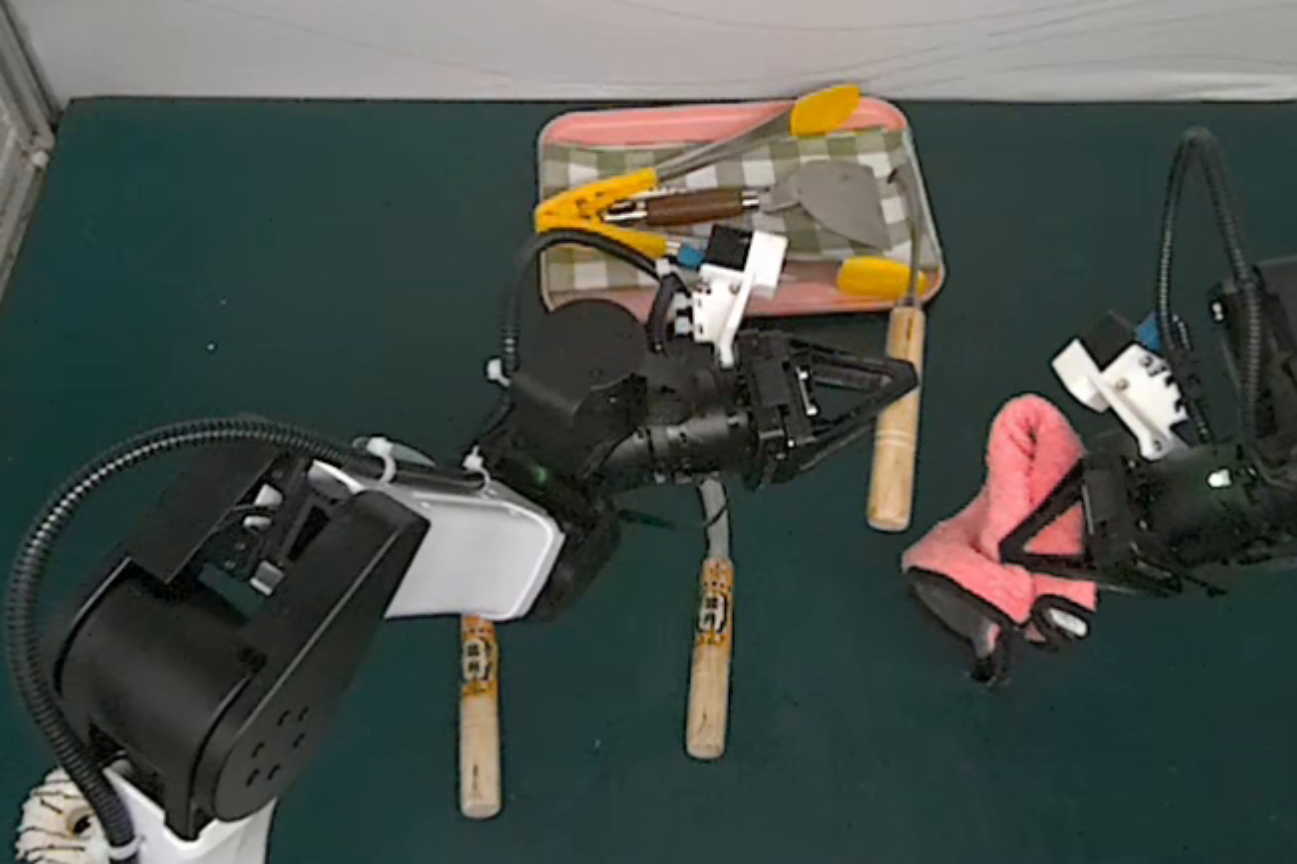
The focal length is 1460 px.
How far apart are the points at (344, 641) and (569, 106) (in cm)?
72.1
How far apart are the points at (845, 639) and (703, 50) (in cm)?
51.5
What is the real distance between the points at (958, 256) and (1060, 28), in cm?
23.6
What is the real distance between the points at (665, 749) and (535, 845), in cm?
9.4
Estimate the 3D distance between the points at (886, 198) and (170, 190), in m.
0.579
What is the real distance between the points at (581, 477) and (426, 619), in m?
0.154
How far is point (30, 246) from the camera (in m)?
1.150
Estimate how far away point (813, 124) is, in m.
1.213
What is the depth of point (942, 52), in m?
1.236
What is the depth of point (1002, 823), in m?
0.869
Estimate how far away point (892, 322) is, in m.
0.847
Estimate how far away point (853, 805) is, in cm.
87.3
